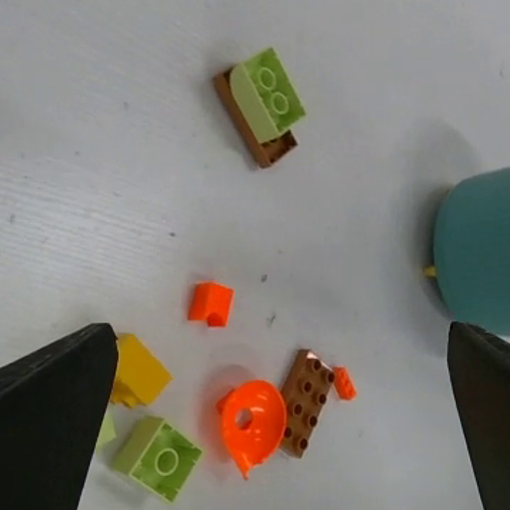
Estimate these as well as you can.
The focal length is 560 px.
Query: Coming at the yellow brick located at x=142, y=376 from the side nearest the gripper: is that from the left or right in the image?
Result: right
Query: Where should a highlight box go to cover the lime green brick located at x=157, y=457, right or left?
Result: left
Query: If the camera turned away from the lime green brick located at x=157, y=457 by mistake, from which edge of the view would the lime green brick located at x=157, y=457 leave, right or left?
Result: left
